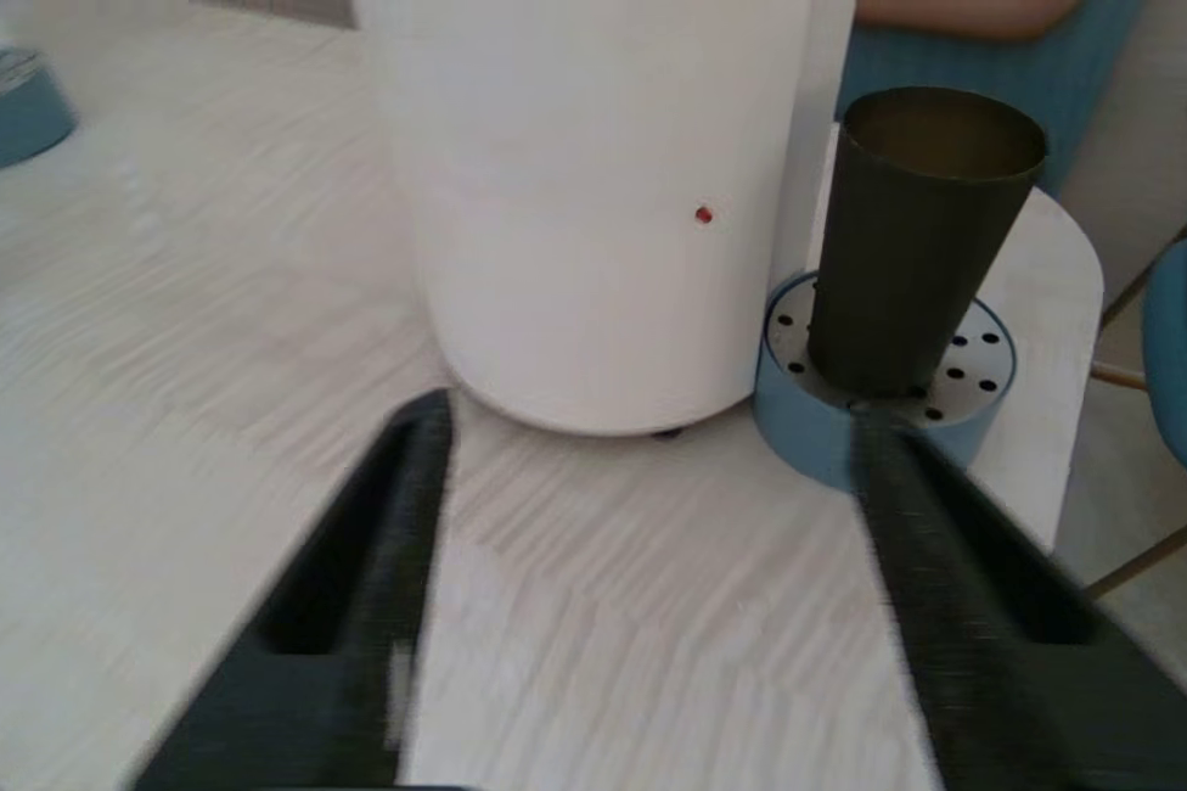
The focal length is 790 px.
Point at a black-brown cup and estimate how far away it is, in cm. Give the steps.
Pixel: (943, 150)
Edges: (900, 395), (952, 89)
Span in pixels = sqrt((952 - 900)^2 + (395 - 89)^2) = 310 px
True span: about 12.8 cm
Distance from the camera = focal length * true span / span in pixels = 790 * 12.8 / 310 = 32.6 cm
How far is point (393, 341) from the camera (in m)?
0.48
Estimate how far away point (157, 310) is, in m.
0.52
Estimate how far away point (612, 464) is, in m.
0.41
